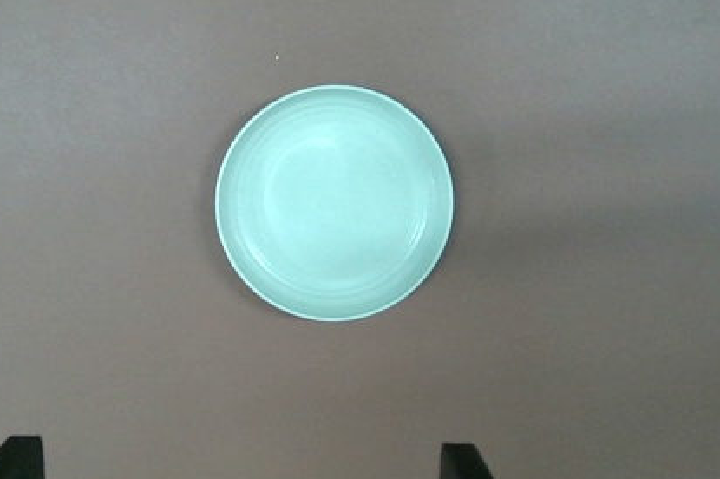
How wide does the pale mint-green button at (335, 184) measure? roughly 18.2 centimetres
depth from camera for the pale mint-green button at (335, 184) roughly 53.4 centimetres
